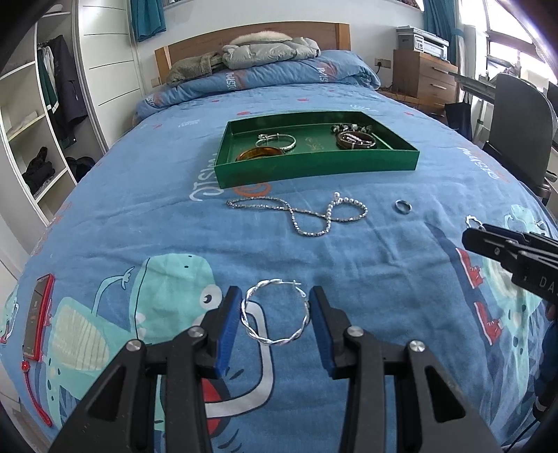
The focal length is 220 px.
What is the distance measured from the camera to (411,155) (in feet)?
0.841

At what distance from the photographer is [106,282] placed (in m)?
0.190

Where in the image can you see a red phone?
(36,321)

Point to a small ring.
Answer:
(403, 206)

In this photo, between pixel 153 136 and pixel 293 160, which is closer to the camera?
pixel 293 160

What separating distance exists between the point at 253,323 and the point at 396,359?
0.381 feet

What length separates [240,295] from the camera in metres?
0.115

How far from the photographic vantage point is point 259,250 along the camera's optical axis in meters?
0.201

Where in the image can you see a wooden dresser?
[425, 77]

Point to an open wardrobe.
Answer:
[41, 115]

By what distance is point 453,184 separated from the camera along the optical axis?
246 millimetres

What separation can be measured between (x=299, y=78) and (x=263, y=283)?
1.268m

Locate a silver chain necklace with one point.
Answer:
(303,216)

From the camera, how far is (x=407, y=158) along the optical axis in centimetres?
26.1

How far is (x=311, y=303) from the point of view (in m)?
0.112

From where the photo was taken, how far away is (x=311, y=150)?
324 mm

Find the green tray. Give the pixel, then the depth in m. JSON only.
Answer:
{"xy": [314, 167], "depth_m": 0.264}

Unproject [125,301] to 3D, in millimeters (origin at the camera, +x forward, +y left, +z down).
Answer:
(173, 156, 69)

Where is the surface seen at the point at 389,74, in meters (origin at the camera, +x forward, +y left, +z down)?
(1.342, -1.036, -1.468)

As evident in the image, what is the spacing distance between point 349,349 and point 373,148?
339mm

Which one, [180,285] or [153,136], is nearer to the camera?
[180,285]

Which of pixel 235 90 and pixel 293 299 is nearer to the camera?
pixel 293 299

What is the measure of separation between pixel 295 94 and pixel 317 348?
89.3 cm
